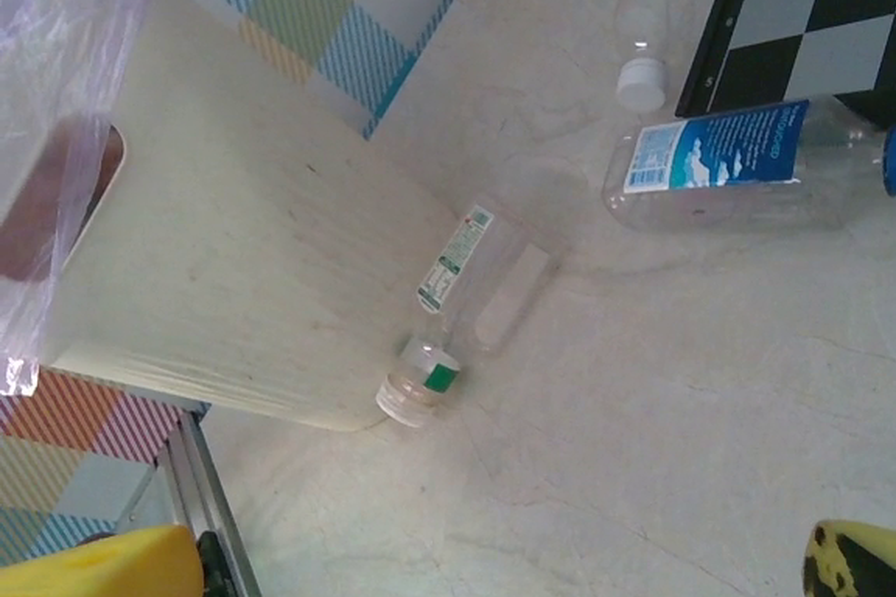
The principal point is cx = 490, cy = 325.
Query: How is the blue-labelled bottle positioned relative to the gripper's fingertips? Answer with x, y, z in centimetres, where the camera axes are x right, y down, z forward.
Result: (13.6, -10.7, 17.3)
